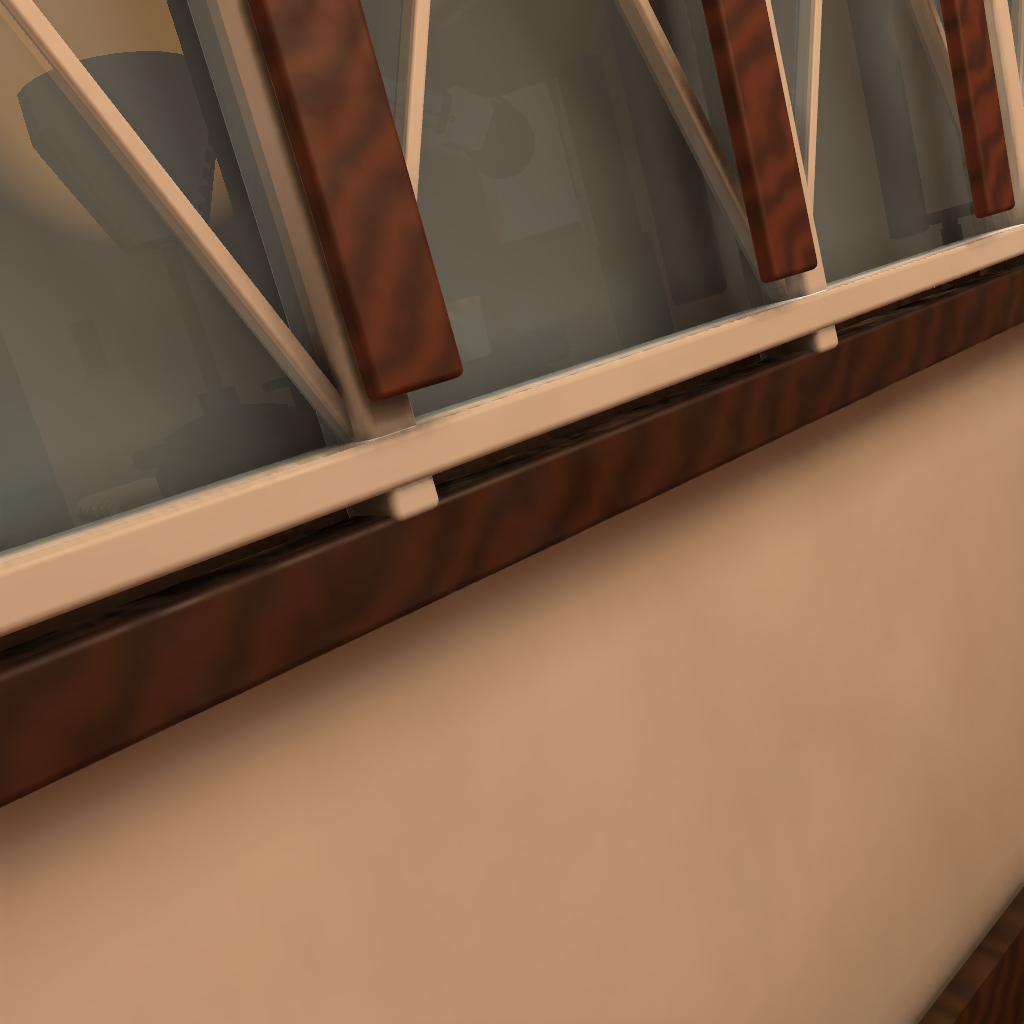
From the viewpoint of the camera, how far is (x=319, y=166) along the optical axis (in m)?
0.387

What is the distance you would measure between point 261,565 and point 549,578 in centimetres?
23.9

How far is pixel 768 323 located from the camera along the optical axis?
1.979 feet

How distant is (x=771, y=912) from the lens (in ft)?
2.421

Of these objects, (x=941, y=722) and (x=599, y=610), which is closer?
(x=599, y=610)

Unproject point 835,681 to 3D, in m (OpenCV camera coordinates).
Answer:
(0.283, 0.148, 0.794)

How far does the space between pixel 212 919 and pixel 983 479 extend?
85.1 centimetres

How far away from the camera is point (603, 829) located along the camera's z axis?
0.627 metres

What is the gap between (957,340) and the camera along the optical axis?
770 mm

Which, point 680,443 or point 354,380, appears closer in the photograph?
point 354,380

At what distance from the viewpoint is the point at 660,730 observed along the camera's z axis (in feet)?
2.171

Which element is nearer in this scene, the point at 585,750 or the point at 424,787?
the point at 424,787

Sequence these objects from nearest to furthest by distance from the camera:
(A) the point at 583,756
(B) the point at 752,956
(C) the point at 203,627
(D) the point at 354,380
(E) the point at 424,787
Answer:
(C) the point at 203,627 < (D) the point at 354,380 < (E) the point at 424,787 < (A) the point at 583,756 < (B) the point at 752,956

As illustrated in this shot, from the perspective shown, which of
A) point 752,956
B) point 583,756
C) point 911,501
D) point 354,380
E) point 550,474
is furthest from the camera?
point 911,501

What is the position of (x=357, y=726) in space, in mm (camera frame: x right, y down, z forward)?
(-87, 121, 514)

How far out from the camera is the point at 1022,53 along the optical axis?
881mm

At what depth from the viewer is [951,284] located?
0.920 meters

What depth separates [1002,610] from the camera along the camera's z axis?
3.218 ft

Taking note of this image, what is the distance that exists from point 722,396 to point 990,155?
1.235 ft

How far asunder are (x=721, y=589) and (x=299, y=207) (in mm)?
437

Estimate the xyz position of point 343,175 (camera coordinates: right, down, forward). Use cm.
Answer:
(-7.3, -14.6, 39.4)

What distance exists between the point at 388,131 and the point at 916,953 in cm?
87.4

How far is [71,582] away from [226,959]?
0.238 meters
